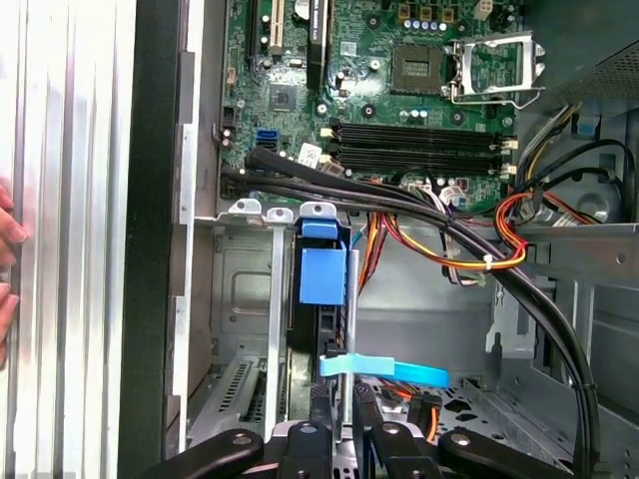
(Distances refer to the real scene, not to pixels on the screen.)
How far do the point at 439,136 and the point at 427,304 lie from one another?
0.474 ft

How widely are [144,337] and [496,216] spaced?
10.06 inches

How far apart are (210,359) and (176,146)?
0.197 metres

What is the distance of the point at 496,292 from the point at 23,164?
0.400 metres

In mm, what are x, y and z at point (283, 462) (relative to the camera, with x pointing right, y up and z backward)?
(-9, -52, -92)

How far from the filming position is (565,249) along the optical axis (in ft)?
0.859

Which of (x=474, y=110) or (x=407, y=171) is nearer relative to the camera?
(x=407, y=171)

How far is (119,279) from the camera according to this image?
1.106 feet

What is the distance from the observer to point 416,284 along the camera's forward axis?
34.8 cm

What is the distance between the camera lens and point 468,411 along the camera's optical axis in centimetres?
29.1

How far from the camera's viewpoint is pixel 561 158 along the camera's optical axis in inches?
12.46

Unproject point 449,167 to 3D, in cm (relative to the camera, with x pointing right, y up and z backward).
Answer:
(10.7, 6.3, -32.3)

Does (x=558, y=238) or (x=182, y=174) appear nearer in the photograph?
(x=182, y=174)

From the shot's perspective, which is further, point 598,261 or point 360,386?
point 598,261

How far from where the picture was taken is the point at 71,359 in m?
0.338

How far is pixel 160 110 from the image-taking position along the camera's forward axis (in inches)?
6.50

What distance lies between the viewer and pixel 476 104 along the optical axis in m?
0.330
